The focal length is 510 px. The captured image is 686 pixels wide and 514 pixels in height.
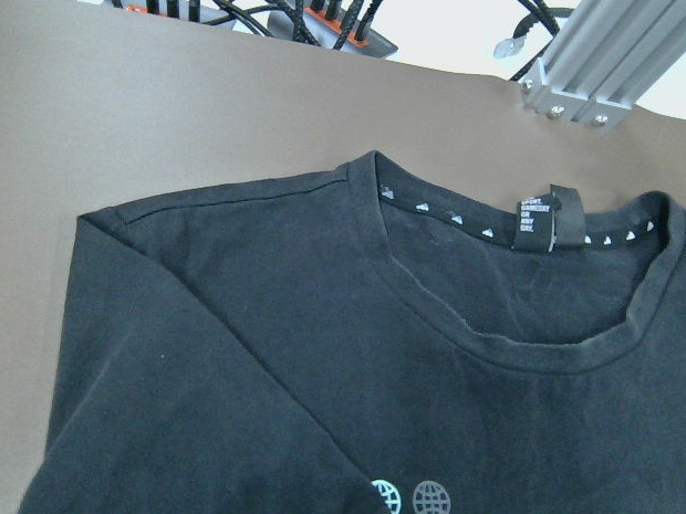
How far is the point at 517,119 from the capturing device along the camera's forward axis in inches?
13.10

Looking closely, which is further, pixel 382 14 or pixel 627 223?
pixel 382 14

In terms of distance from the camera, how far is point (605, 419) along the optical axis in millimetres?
259

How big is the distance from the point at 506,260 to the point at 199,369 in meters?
0.17

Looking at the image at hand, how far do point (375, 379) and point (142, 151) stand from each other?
6.87 inches

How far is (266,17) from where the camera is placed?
40.0cm

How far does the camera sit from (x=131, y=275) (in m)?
0.24

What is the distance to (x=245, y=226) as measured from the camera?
0.876ft

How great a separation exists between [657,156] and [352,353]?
0.842 feet

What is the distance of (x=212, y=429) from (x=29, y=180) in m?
0.16

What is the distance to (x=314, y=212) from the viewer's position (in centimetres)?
27.7

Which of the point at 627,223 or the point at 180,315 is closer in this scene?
the point at 180,315

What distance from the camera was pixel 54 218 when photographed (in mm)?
254

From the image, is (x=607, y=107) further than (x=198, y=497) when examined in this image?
Yes

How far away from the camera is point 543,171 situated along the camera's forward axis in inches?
12.67

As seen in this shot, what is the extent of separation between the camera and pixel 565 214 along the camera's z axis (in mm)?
295

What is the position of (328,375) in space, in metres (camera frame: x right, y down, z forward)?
(-0.007, 0.055, 0.240)

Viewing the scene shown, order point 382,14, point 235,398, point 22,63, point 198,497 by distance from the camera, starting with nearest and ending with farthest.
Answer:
point 198,497, point 235,398, point 22,63, point 382,14

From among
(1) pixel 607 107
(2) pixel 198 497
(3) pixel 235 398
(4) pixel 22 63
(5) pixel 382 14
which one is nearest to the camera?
(2) pixel 198 497

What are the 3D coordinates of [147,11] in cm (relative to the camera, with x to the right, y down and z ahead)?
(-14.3, -18.0, 37.8)

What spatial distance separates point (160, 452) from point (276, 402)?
0.05 metres

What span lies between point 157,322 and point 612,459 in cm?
22.7

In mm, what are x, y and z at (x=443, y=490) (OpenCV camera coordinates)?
(44, 103, 227)
